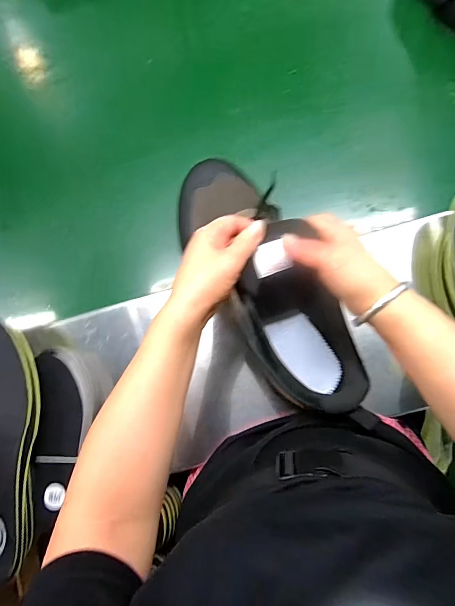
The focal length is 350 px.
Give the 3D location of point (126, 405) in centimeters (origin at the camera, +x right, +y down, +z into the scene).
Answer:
(-8.2, 8.4, 27.4)

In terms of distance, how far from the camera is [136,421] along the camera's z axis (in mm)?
271

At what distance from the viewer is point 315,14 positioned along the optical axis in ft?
1.758

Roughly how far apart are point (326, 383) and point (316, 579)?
0.265m

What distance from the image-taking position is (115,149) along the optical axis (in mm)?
604

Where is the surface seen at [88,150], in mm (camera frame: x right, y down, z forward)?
(-234, -251, 609)

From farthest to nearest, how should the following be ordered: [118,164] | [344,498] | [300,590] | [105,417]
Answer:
[118,164]
[105,417]
[344,498]
[300,590]

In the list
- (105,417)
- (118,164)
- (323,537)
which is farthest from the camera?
(118,164)

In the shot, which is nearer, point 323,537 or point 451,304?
point 323,537

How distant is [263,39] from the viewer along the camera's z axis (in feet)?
1.783

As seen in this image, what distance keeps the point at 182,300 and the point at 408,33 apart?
1.749 ft

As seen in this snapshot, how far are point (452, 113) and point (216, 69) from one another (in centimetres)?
33.6

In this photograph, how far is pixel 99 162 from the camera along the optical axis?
61.2 cm

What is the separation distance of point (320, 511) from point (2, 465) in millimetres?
352

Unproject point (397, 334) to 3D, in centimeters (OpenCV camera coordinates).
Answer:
(13.3, 2.7, 28.2)

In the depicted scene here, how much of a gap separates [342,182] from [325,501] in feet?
1.451

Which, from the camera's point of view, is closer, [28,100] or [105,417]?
[105,417]

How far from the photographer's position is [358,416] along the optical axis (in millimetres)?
328

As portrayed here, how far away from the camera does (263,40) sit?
0.544 m

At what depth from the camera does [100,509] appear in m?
0.241

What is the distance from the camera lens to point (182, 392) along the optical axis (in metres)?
0.301

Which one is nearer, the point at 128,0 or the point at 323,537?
the point at 323,537

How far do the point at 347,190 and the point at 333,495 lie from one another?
427mm
